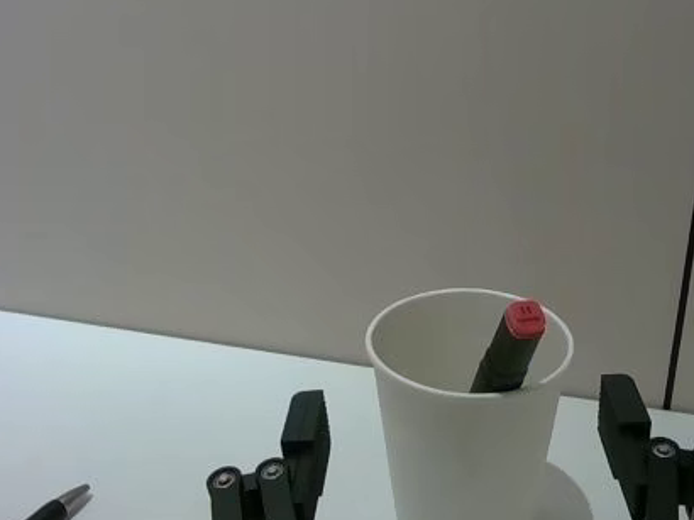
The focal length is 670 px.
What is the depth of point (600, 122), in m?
0.369
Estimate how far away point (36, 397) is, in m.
0.430
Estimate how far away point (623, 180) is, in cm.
37.8
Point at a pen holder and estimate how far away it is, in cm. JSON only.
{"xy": [464, 451], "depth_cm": 25.2}
